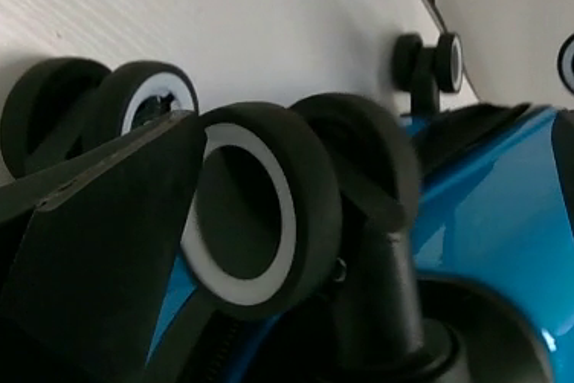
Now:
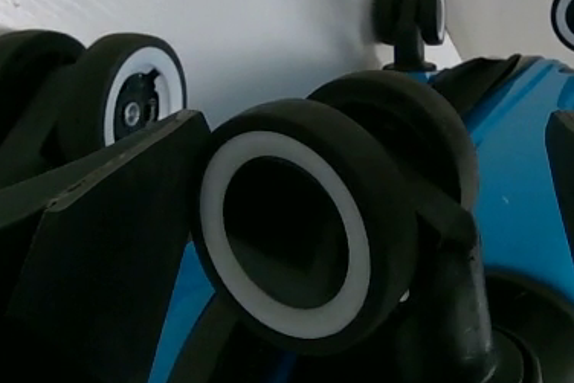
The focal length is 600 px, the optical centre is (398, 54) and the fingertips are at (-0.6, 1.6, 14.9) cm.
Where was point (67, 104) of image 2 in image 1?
[91, 119]
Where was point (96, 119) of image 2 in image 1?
[114, 133]
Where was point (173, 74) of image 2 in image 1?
[186, 98]
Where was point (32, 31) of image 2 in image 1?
[69, 58]
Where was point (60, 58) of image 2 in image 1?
[91, 82]
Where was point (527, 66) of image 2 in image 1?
[534, 113]
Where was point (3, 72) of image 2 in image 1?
[42, 91]
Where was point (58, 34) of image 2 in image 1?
[91, 61]
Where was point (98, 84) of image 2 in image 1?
[117, 102]
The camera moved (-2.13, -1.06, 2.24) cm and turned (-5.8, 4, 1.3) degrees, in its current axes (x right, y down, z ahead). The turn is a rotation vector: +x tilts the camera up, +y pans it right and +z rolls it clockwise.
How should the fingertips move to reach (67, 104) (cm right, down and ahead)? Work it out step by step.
Match in image 1: (91, 119)
Lens distortion: small
With the camera's turn undone = (91, 119) rotated by (5.8, -4, -1.3) degrees = (39, 67)
Shift in y = 67 − 104 = -37 px
Pixels from centre = 67 − 54 = 13 px
Depth = (focal length × move down − pixels from centre × move ahead) / shift = (600 × (-1.06) − 13 × 2.24) / (-37) = (-636 − 29.12) / (-37) = -665.12 / (-37) = 18.0 cm
Right of the camera = (x − centre x) × depth / focal length = (67 − 398) × 18.0 / 600 = -9.9 cm
Down from the camera = (y − centre y) × depth / focal length = (104 − 54) × 18.0 / 600 = 1.5 cm
Offset = (right, down, depth) − fingertips = (-9.9, 1.5, 18.0) − (-0.6, 1.6, 14.9) = (-9.3, -0.1, 3.1) cm
Is that point where the fingertips would close? no
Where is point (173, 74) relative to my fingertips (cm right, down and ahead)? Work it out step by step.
Match in image 1: (186, 98)
Lens distortion: small
With the camera's turn undone = (186, 98) rotated by (5.8, -4, -1.3) degrees = (139, 43)
Shift in x = 139 − 173 = -34 px
Pixels from centre = 139 − 398 = -259 px
Depth = (focal length × move right − pixels from centre × move ahead) / shift = (600 × (-2.13) − (-259) × 2.24) / (-34) = (-1278 − (-580.16)) / (-34) = -697.84 / (-34) = 20.5 cm
Right of the camera = (x − centre x) × depth / focal length = (173 − 398) × 20.5 / 600 = -7.7 cm
Down from the camera = (y − centre y) × depth / focal length = (74 − 54) × 20.5 / 600 = 0.7 cm
Offset = (right, down, depth) − fingertips = (-7.7, 0.7, 20.5) − (-0.6, 1.6, 14.9) = (-7.1, -0.9, 5.6) cm
Is that point where the fingertips would close? no
